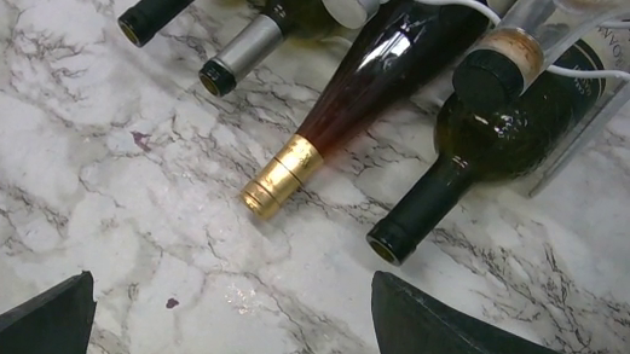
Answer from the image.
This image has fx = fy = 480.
If the arm slides the black-necked bottle located at (502, 144) to the right in the image, does that move it away from or toward the gold cap located at (298, 160)?
(A) away from
(B) toward
=> A
If you stood opposite the camera facing the lens, which side is the black-necked bottle located at (502, 144) on, right or left?
(A) left
(B) right
=> A
